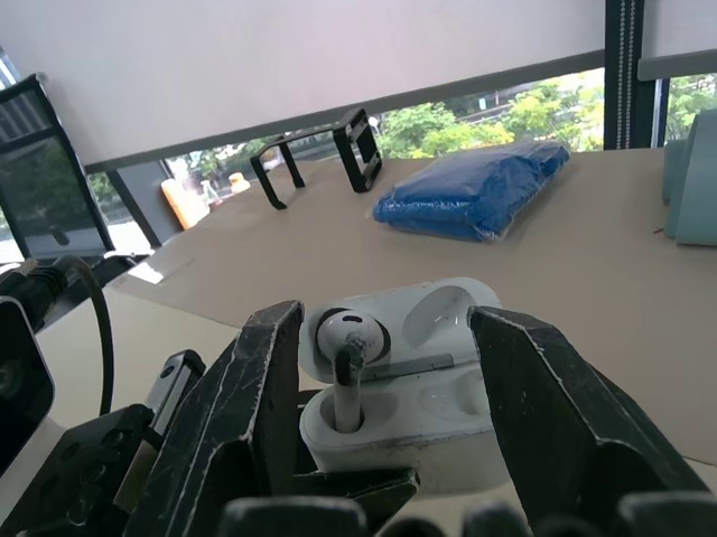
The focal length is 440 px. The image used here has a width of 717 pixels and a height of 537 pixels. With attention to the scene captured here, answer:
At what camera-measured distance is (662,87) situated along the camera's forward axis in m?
0.611

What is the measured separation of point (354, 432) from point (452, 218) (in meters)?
0.333

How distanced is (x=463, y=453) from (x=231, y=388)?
0.189 ft

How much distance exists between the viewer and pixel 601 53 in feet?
2.133

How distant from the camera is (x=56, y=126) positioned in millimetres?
953

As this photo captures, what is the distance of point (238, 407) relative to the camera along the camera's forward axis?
0.203 feet

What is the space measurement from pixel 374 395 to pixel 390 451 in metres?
0.014

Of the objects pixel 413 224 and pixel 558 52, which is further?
pixel 558 52

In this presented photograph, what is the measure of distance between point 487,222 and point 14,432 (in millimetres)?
347

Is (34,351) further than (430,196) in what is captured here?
No

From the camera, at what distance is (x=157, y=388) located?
159 millimetres

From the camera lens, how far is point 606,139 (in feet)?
2.160

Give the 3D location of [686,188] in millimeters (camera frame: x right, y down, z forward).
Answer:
(236, -62, 319)

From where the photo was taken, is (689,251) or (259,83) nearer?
(689,251)

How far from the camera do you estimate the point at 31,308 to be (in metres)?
0.125

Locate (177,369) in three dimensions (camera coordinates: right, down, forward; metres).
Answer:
(-0.071, 0.037, 0.165)

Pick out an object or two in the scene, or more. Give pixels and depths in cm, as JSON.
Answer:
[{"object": "earbud case", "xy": [437, 430], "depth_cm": 9.6}]

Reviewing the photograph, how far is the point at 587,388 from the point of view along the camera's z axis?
65 millimetres
